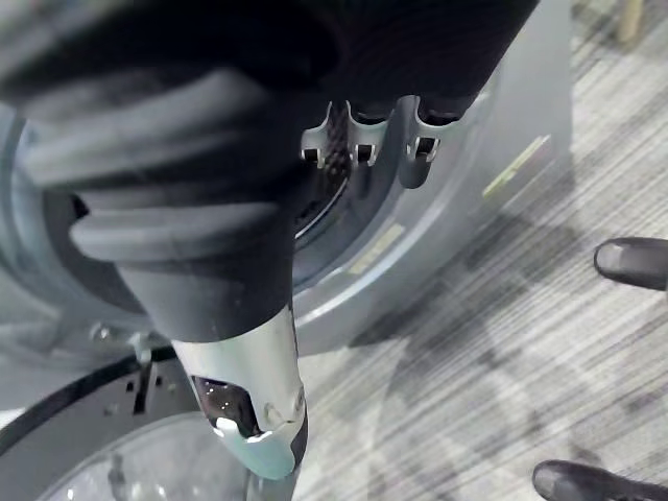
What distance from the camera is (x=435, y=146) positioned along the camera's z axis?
0.148m

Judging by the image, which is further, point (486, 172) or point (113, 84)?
point (486, 172)

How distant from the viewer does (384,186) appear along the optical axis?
335mm

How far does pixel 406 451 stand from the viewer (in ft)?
1.958

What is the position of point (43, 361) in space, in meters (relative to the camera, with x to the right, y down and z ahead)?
(-0.224, 0.081, 0.249)

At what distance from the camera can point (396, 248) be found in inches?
16.79

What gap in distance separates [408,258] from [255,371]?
43.4 cm

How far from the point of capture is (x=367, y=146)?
0.156 metres

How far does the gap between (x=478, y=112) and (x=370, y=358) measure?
1.685 ft

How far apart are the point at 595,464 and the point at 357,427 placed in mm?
396

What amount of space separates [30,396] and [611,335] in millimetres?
683

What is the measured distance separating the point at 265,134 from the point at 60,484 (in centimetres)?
36.2

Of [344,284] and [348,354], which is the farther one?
[348,354]

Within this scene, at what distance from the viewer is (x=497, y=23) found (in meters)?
0.053

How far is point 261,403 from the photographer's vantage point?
68mm

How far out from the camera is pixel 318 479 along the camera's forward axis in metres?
0.708

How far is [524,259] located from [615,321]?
0.146 metres

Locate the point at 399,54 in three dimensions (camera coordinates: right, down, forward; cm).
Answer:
(1.3, -3.6, 5.5)

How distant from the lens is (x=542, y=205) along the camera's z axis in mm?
517

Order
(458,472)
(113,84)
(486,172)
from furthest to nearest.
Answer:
(458,472) → (486,172) → (113,84)

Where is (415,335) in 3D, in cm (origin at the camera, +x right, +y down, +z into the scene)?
(18.0, 14.8, 61.8)

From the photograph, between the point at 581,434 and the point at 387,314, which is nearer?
the point at 581,434

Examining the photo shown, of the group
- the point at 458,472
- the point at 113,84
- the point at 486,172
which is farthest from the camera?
the point at 458,472
